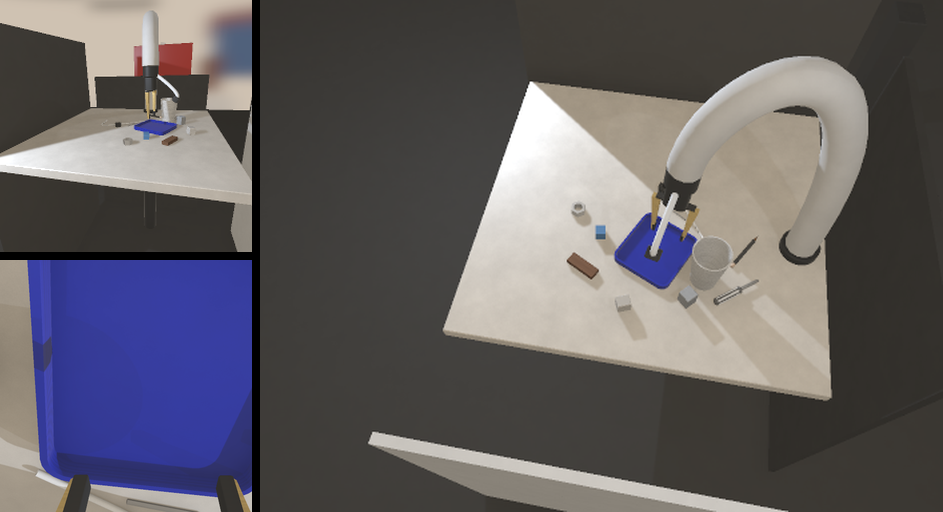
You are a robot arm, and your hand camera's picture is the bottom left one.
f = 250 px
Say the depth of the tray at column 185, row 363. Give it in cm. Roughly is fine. 13 centimetres
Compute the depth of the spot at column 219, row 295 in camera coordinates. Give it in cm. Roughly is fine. 11 centimetres
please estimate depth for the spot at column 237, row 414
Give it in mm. 149 millimetres
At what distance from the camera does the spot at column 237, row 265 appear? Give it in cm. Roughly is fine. 11 centimetres
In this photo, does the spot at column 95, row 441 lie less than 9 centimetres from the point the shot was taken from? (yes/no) no
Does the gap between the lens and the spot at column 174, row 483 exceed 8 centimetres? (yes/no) yes
